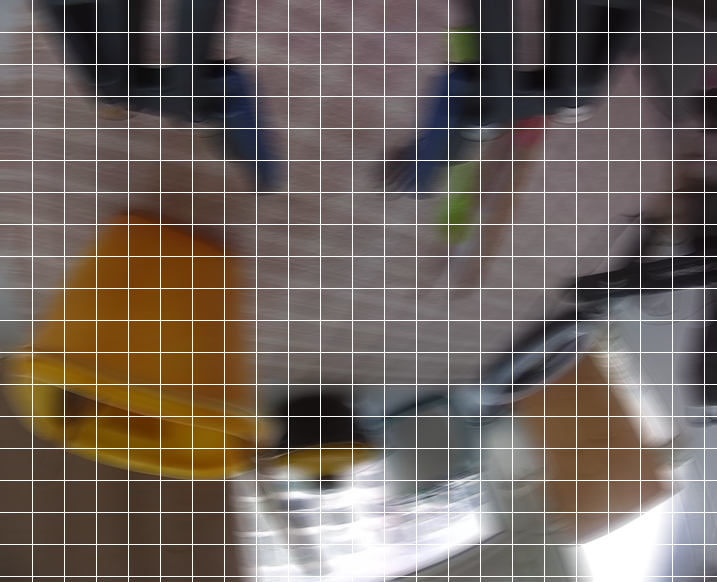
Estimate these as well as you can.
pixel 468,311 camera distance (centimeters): 35.3
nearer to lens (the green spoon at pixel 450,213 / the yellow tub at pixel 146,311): yellow tub
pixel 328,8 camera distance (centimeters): 12.2
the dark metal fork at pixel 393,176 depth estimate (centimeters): 20.9
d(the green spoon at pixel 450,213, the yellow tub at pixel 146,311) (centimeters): 22.7
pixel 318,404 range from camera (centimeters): 39.2
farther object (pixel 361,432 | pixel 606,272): pixel 361,432
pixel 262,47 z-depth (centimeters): 13.0
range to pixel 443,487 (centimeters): 44.9
